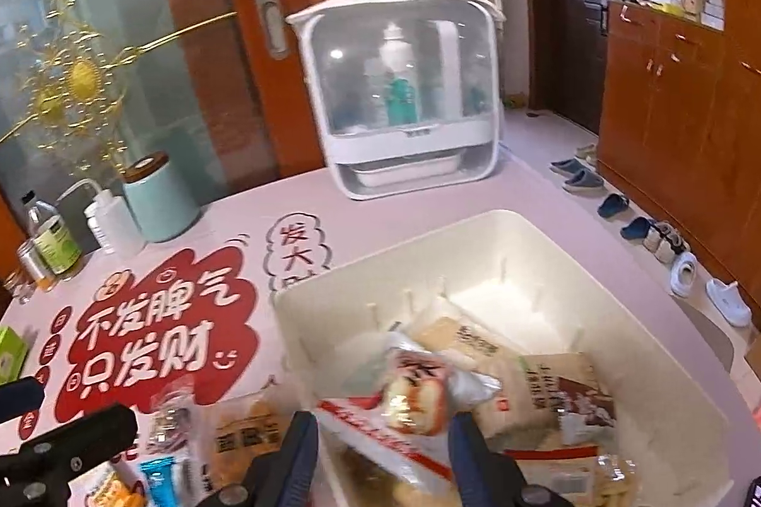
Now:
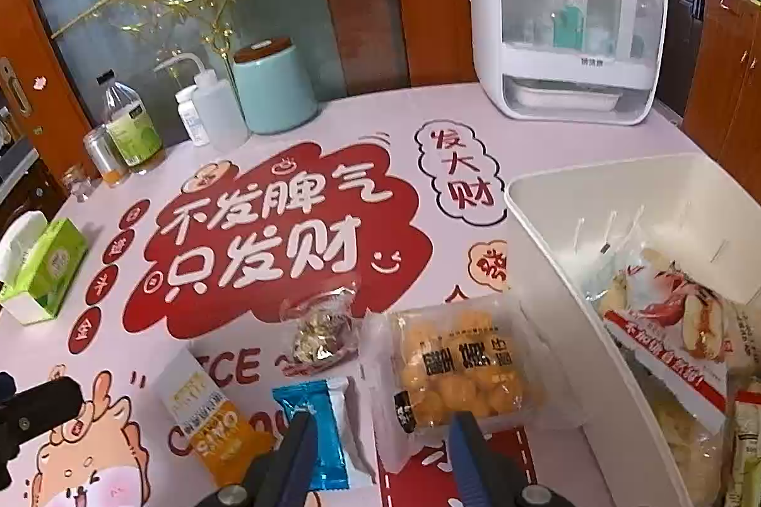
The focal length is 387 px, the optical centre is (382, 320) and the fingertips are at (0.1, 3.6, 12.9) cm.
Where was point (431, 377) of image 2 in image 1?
[221, 454]
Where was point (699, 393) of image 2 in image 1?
[419, 464]
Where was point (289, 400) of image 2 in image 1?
[148, 472]
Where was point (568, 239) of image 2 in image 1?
[363, 323]
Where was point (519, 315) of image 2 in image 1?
[300, 401]
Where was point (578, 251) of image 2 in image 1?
[380, 330]
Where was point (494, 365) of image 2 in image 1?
[265, 443]
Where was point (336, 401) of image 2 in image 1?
[176, 472]
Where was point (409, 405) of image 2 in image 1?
[207, 474]
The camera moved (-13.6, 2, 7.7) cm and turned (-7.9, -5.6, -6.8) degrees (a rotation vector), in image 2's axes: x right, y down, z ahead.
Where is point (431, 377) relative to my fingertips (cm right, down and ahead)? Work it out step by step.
Match in image 1: (221, 454)
Lens distortion: too large to triangulate
Depth by eye ≈ 21.9 cm
Right of the camera = (x - centre x) × depth / focal length = (431 - 382) × 21.9 / 387 = 2.8 cm
Down from the camera = (y - centre y) × depth / focal length = (377 - 320) × 21.9 / 387 = 3.2 cm
From the fingertips = (right, down, depth) - fingertips = (2.8, 3.2, 21.9) - (0.1, 3.6, 12.9) = (2.7, -0.4, 9.0) cm
Between the fingers? no
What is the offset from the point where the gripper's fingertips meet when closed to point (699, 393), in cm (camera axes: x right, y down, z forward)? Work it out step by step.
Match in image 1: (419, 464)
Lens distortion: too large to triangulate
Depth by eye ≈ 15.2 cm
Right of the camera ≈ 17.0 cm
Down from the camera ≈ 3.9 cm
From the fingertips = (right, down, depth) - fingertips = (17.0, 3.9, 15.2) - (0.1, 3.6, 12.9) = (16.9, 0.3, 2.3) cm
Between the fingers? no
